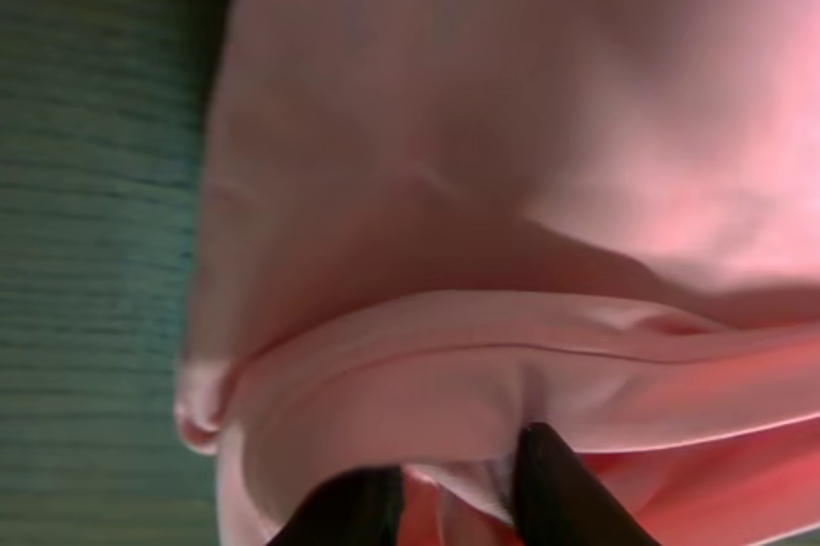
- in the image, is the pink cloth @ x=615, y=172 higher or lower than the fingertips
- In the image, the pink cloth @ x=615, y=172 appears higher than the fingertips.
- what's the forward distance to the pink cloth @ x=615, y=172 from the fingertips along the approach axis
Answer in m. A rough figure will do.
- That'd be 0.04 m.
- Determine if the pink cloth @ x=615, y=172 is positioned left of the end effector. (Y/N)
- N.
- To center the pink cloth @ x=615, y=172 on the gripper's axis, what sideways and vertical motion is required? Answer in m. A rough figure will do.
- It's 0.03 m to the right and 0.04 m up.
